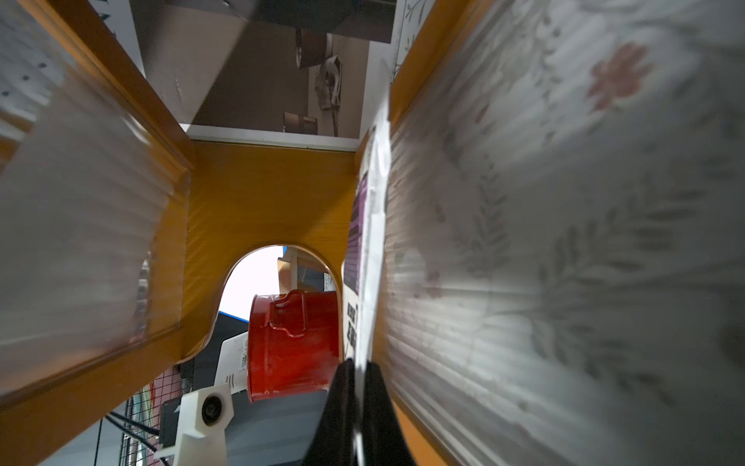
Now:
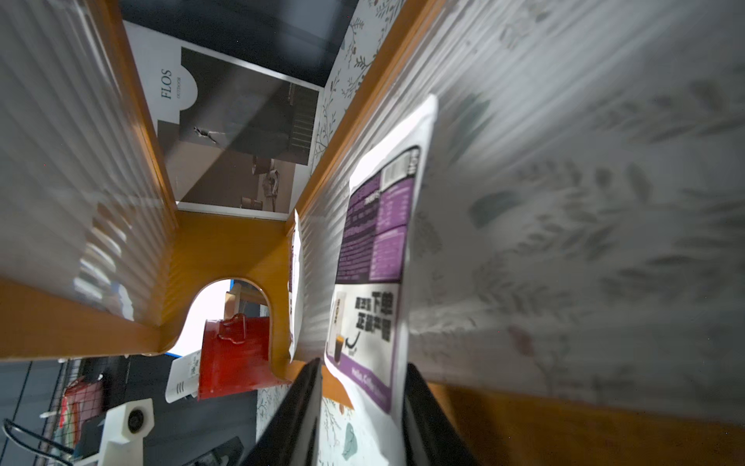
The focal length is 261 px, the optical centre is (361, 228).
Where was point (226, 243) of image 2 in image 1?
[267, 190]
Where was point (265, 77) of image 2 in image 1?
out of view
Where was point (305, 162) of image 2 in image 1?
[387, 37]
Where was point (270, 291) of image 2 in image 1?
[337, 266]
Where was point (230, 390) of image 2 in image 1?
[292, 392]
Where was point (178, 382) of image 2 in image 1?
[228, 374]
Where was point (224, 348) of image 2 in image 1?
[278, 340]
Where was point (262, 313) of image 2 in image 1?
[329, 287]
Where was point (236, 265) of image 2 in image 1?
[285, 224]
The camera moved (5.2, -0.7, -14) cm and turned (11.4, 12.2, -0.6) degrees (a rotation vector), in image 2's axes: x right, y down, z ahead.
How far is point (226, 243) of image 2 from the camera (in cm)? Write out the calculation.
Same point in image 1: (267, 190)
Lens distortion: small
With the camera's turn undone = (267, 190) rotated by (-11.4, -12.2, 0.6) degrees = (199, 240)
Shift in x = 199 − 226 = -27 px
Pixels from centre = 199 − 361 = -162 px
Depth = (focal length × move right − pixels from centre × move ahead) ÷ shift = (261 × 5.2 − (-162) × (-14)) ÷ (-27) = (1357.2 − 2268) ÷ (-27) = -910.8 ÷ (-27) = 33.7 cm
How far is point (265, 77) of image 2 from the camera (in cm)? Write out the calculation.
Same point in image 1: out of view, so can't triangulate
Depth ≈ 30.7 cm
